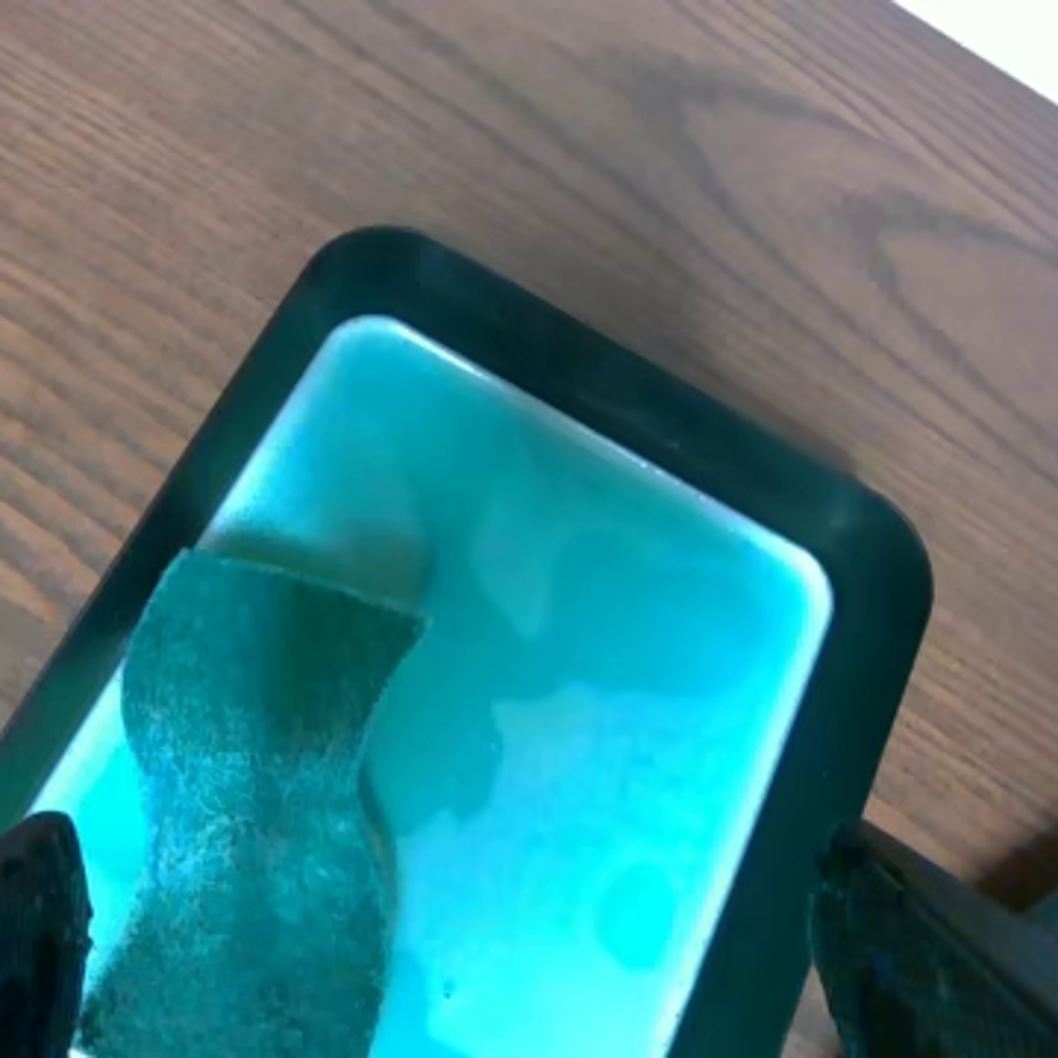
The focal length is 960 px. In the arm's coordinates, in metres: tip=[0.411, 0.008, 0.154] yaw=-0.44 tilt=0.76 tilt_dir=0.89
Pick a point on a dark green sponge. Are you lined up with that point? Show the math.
Dark green sponge: at (245, 974)
Going straight down, the gripper lands at: (320, 828)
Gap right in the image ≈ -0.016 m
Gap up in the image ≈ -0.030 m
Image right, in the arm's axes = (cos(yaw), sin(yaw)) = (cos(-0.44), sin(-0.44)) = (0.905, -0.426)
Image up, in the arm's axes = (-sin(yaw), cos(yaw)) = (0.426, 0.905)
Move = gap right × image right + gap up × image up = -0.016 × (0.905, -0.426) + (-0.030) × (0.426, 0.905) = (-0.027, -0.020) m
Target = tip + move = (0.411, 0.008) + (-0.027, -0.020) = (0.384, -0.012) m
Length of the move = √((-0.027)² + (-0.020)²) = 0.034 m
Lined up (within 0.02 m)? 0.034 ≥ 0.02, so no
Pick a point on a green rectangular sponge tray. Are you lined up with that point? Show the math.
Green rectangular sponge tray: at (668, 586)
Going straight down, the gripper lands at: (320, 828)
Gap right in the image ≈ 0.099 m
Gap up in the image ≈ 0.067 m
Image right, in the arm's axes = (cos(yaw), sin(yaw)) = (cos(-0.44), sin(-0.44)) = (0.905, -0.426)
Image up, in the arm's axes = (-sin(yaw), cos(yaw)) = (0.426, 0.905)
Move = gap right × image right + gap up × image up = 0.099 × (0.905, -0.426) + 0.067 × (0.426, 0.905) = (0.118, 0.018) m
Target = tip + move = (0.411, 0.008) + (0.118, 0.018) = (0.529, 0.026) m
Length of the move = √(0.118² + 0.018²) = 0.119 m
Lined up (within 0.02 m)? 0.119 ≥ 0.02, so no
